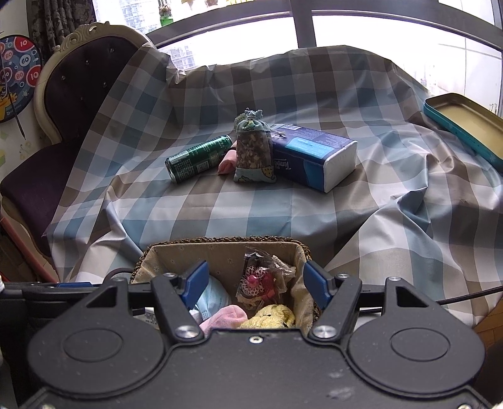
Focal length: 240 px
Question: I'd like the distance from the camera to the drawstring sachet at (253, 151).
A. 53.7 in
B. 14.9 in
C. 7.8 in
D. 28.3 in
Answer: B

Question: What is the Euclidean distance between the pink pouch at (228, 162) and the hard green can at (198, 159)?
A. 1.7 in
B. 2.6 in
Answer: B

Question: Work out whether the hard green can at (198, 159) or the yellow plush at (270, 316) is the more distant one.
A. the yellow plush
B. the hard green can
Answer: B

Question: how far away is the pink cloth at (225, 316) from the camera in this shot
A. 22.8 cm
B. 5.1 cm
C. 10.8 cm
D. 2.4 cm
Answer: A

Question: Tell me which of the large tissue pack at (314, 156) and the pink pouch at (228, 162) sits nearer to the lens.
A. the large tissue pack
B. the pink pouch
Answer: A

